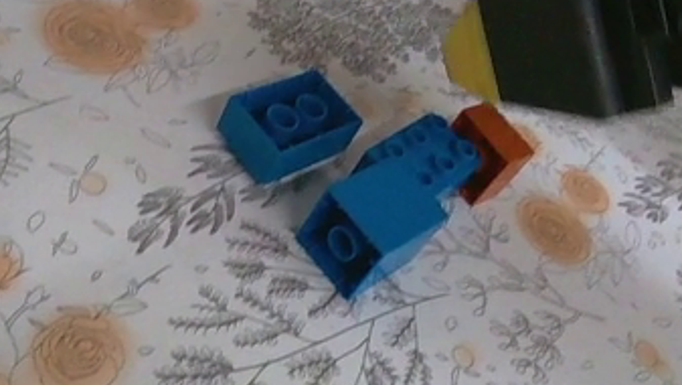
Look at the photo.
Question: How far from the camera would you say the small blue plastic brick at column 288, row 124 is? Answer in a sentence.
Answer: The small blue plastic brick at column 288, row 124 sits 309 millimetres from the camera.

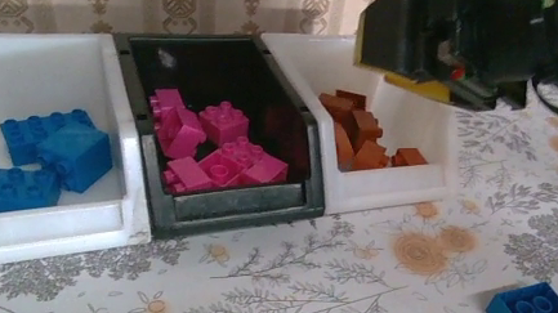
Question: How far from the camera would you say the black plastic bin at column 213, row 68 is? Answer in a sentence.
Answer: The black plastic bin at column 213, row 68 sits 437 millimetres from the camera.

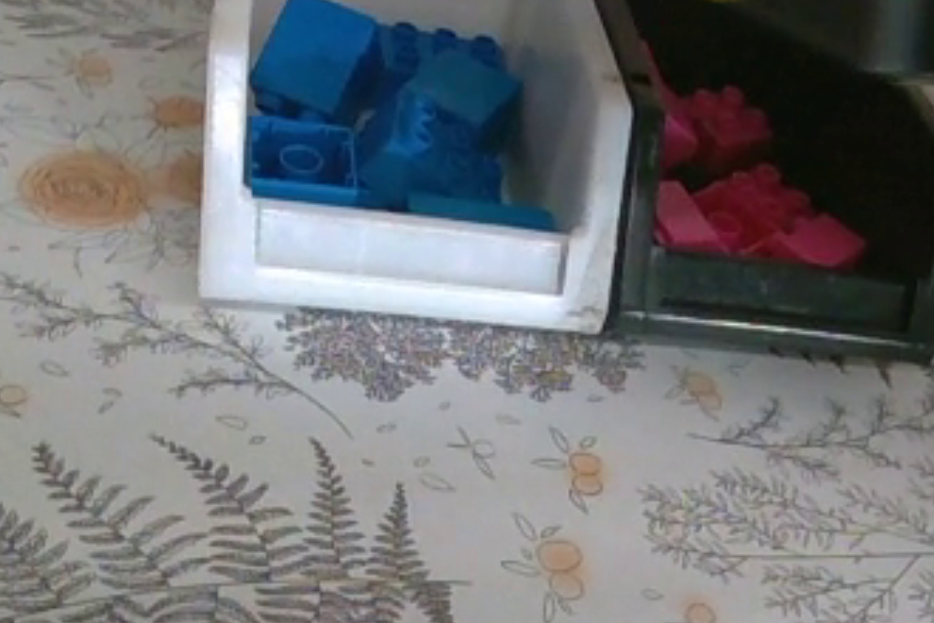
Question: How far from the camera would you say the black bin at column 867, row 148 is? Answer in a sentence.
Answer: The black bin at column 867, row 148 sits 404 millimetres from the camera.

